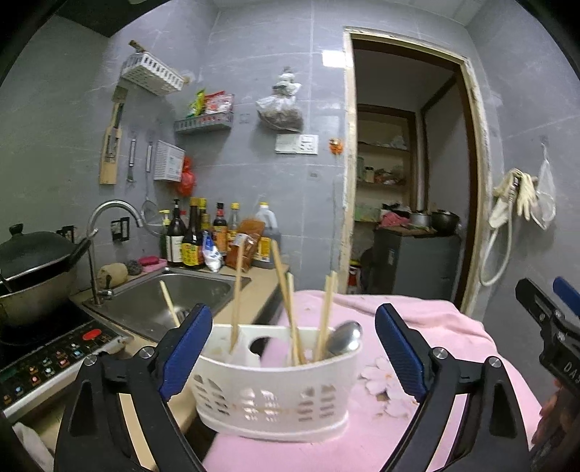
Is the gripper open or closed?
The gripper is open.
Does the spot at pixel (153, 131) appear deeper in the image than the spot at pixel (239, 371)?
yes
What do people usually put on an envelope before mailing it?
A postage stamp
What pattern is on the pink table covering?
White flowers
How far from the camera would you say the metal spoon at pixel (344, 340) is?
7.9 inches
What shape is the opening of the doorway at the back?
A tall rectangle
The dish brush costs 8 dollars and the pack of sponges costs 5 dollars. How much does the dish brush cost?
The dish brush costs 8 dollars.
